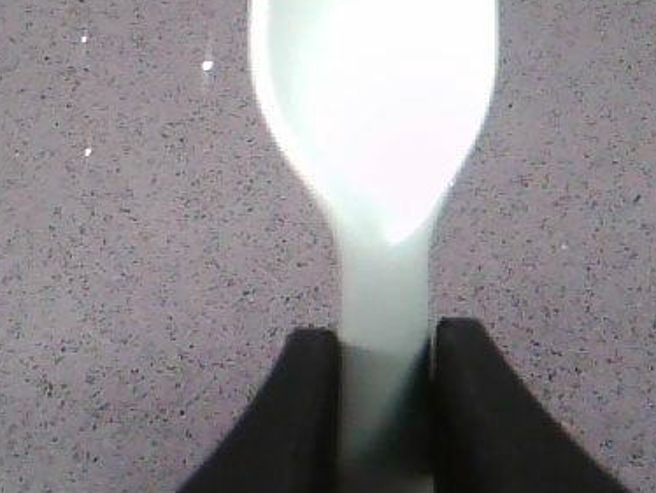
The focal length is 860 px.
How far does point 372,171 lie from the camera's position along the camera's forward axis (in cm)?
10.9

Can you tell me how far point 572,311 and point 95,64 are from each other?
301mm

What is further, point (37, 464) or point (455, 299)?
point (455, 299)

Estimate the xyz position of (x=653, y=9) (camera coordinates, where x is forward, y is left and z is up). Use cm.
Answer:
(52.6, -20.4, 14.8)

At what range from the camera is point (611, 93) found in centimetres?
50.2

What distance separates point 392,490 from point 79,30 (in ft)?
1.497

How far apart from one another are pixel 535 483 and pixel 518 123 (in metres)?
0.435

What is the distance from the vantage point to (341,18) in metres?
0.104

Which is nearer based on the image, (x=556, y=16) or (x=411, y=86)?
(x=411, y=86)

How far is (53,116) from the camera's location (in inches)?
19.37

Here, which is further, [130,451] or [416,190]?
[130,451]

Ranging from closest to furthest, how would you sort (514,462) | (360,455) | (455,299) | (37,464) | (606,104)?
(514,462) < (360,455) < (37,464) < (455,299) < (606,104)

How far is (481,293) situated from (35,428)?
22.6 centimetres

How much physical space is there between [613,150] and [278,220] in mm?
195

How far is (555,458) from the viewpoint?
0.084 meters

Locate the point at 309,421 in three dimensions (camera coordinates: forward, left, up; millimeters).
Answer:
(92, 2, -18)

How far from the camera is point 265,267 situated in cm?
45.9

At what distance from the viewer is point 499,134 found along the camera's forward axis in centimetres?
49.2

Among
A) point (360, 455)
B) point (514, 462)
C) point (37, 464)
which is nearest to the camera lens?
point (514, 462)

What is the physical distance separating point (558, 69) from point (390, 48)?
430 mm

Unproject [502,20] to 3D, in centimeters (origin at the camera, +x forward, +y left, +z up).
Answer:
(52.2, -10.8, 13.9)

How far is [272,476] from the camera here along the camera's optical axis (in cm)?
8.4

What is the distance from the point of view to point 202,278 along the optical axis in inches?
17.98
